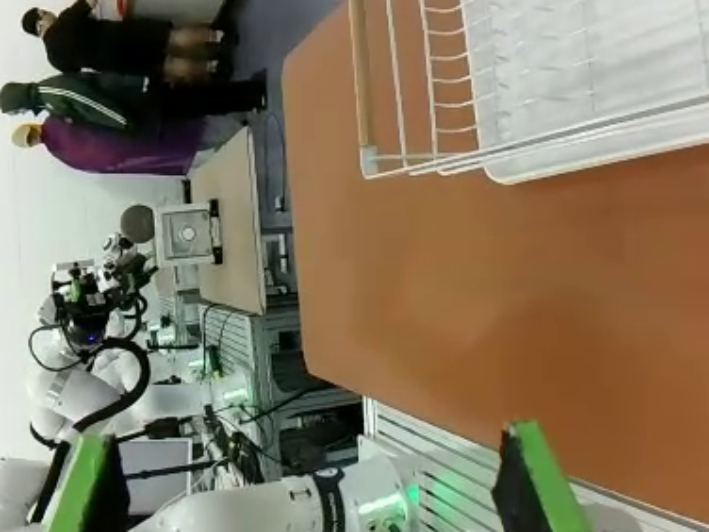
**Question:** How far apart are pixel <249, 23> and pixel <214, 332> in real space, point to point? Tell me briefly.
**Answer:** Going straight from pixel <249, 23> to pixel <214, 332> covers 119.8 inches.

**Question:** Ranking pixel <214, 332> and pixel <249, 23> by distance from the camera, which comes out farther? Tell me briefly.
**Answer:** Between pixel <214, 332> and pixel <249, 23>, the more distant from the lens is pixel <249, 23>.

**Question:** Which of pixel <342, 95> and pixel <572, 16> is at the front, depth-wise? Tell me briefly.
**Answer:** Of pixel <342, 95> and pixel <572, 16>, the one in front from the camera's view is pixel <572, 16>.

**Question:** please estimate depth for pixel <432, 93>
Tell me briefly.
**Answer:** Along the camera's viewing axis, pixel <432, 93> is 29.1 inches out.

